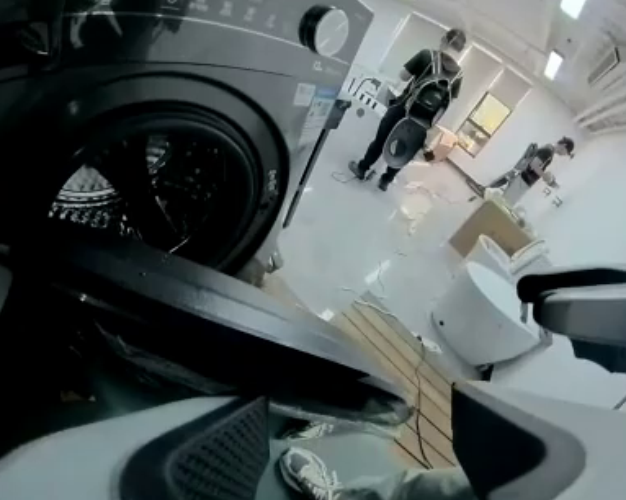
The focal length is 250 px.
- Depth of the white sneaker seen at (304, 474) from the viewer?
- 0.485 m, roughly.
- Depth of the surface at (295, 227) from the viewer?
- 1.626 m, roughly.
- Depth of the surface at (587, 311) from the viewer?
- 0.089 m, roughly.
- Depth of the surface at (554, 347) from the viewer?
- 0.903 m, roughly.
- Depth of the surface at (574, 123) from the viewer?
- 2.824 m, roughly.
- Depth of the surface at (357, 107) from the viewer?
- 2.632 m, roughly.
